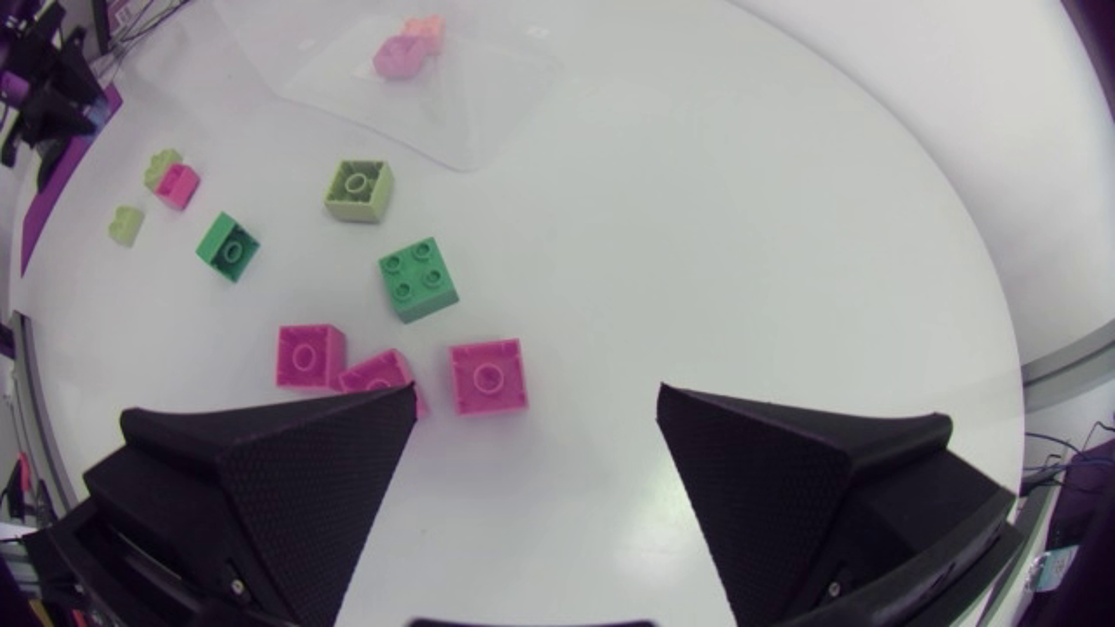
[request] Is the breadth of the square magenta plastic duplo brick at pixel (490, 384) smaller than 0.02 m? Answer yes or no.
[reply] no
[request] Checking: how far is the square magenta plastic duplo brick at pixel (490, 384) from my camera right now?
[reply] approximately 0.170 m
